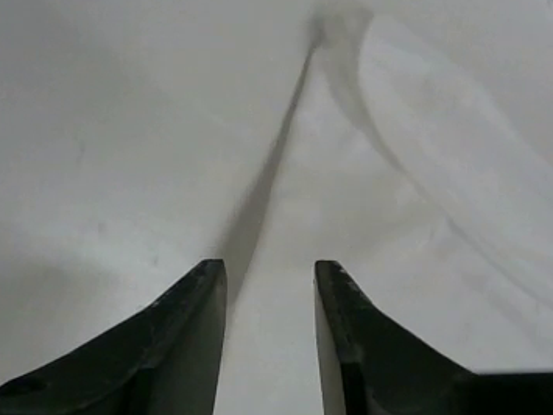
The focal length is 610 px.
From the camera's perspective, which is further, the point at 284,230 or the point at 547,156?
the point at 547,156

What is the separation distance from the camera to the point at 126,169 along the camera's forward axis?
22.3 centimetres

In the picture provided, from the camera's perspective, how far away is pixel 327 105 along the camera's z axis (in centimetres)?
27.7

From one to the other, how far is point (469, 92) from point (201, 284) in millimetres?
252

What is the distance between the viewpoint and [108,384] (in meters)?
0.075

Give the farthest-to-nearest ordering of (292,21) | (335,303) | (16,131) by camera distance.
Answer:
(292,21) → (16,131) → (335,303)

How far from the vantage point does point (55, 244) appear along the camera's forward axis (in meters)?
0.207

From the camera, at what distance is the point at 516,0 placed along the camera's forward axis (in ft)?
1.196

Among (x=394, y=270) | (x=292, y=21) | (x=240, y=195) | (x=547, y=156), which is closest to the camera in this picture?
(x=240, y=195)

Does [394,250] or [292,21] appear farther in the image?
[394,250]

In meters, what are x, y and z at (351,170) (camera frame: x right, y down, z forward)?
(0.035, -0.017, 0.281)

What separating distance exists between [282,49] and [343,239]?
0.089m

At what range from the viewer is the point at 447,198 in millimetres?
315

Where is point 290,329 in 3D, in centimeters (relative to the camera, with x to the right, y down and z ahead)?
(0.6, 5.1, 25.5)

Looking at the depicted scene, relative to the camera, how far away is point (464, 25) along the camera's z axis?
13.19 inches

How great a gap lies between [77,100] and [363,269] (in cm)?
14.4

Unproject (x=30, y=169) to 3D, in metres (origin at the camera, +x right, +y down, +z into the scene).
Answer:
(-0.083, -0.013, 0.205)

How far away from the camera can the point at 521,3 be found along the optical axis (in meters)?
0.366

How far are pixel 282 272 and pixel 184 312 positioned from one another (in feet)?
0.489

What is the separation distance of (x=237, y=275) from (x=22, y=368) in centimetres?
8.5

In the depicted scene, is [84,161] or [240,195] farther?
[240,195]

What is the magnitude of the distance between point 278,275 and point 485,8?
0.208 m

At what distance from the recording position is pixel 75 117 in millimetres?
214
